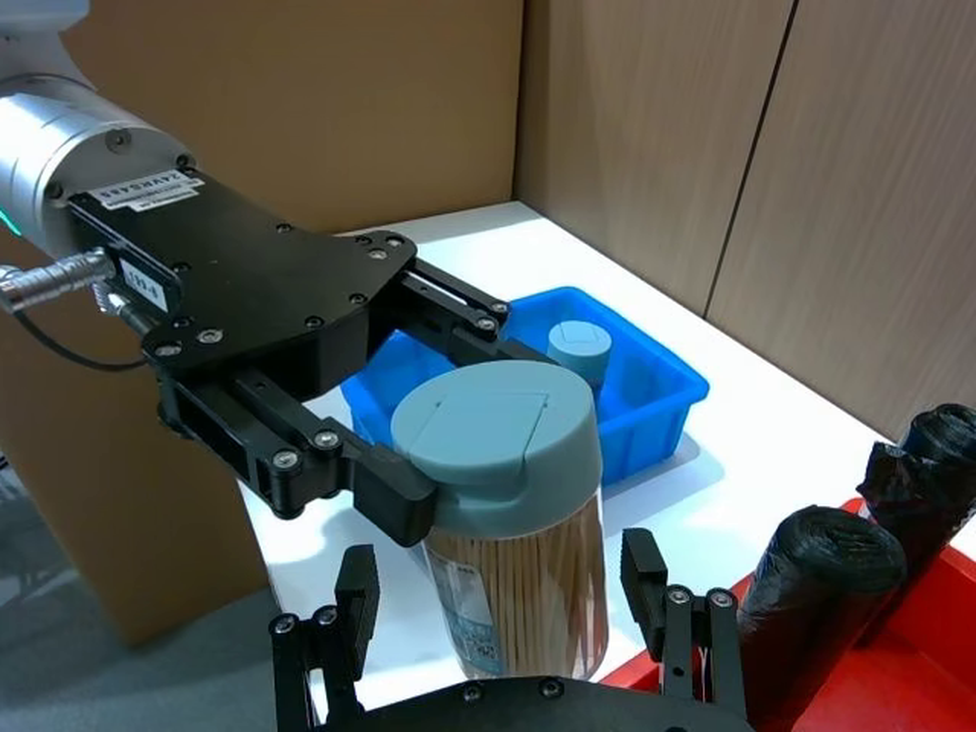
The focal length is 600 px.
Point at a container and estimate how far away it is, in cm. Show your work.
Pixel: (504, 433)
Edge pixels: (431, 533), (600, 512)
Apparent size = sqrt((600 - 431)^2 + (533 - 512)^2) = 170 px
Physical size: about 4.1 cm
Depth = focal length * physical size / apparent size = 600 * 4.1 / 170 = 14.5 cm
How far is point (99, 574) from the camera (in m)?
0.891
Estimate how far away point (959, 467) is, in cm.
27.7
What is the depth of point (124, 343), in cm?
72.2
